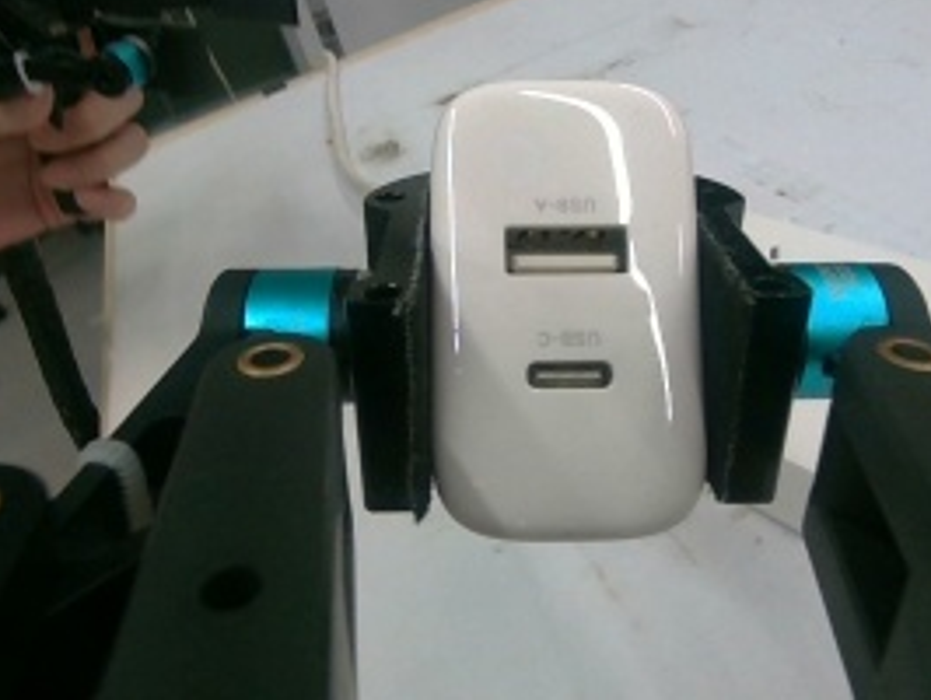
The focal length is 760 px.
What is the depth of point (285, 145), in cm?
50.3
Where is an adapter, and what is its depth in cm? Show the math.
Position in the image: (561, 176)
Opposite edges: (559, 81), (571, 536)
Size in pixels = √((571 - 559)² + (536 - 81)²) = 455 px
True size ≈ 5.9 cm
Depth = focal length · true size / size in pixels = 760 · 5.9 / 455 = 9.9 cm
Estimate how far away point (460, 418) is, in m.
0.097
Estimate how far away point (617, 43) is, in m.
0.495
